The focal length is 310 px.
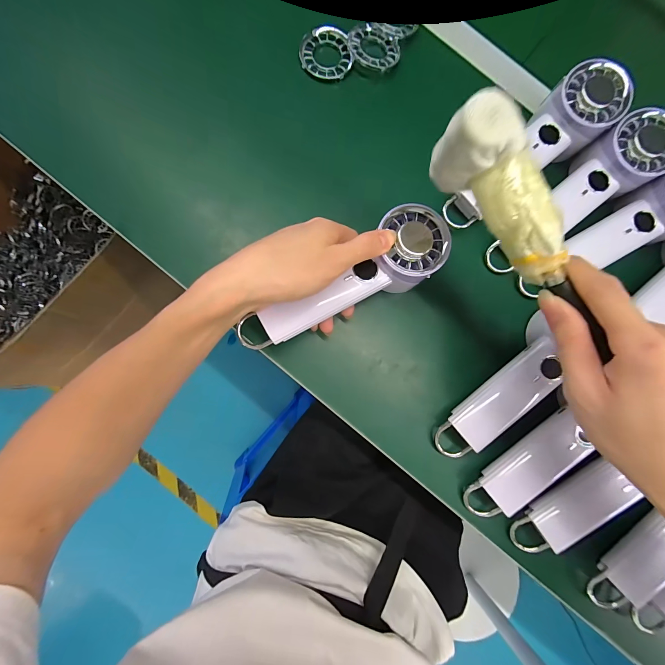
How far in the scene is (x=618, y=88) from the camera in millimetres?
283

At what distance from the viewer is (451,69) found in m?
0.356

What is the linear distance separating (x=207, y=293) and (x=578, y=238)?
35.8 cm

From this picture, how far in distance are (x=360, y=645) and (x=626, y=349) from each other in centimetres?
33.2

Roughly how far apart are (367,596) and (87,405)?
33.6 centimetres

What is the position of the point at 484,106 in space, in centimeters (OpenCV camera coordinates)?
(7.8, -11.6, 16.0)

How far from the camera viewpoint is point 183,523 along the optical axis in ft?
3.146

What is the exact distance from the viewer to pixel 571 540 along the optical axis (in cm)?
27.2

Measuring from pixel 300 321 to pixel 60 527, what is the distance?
232mm

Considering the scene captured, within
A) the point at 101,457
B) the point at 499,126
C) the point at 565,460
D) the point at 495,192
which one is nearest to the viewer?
the point at 499,126

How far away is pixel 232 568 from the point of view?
34.2 cm

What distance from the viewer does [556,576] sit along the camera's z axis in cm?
29.5

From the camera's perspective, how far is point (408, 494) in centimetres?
38.3

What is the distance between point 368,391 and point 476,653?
1.903m

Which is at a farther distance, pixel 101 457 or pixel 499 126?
pixel 101 457

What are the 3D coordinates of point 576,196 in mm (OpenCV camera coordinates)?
(238, -133, 304)

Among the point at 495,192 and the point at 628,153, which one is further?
the point at 628,153

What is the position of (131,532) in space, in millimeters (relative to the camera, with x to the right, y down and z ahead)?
(-580, 578, 899)

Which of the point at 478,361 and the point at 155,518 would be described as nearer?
the point at 478,361

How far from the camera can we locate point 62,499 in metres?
0.223

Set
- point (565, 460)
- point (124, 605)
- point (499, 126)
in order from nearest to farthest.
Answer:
1. point (499, 126)
2. point (565, 460)
3. point (124, 605)

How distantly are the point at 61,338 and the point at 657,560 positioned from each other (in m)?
0.883

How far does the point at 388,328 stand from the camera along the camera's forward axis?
32.7cm
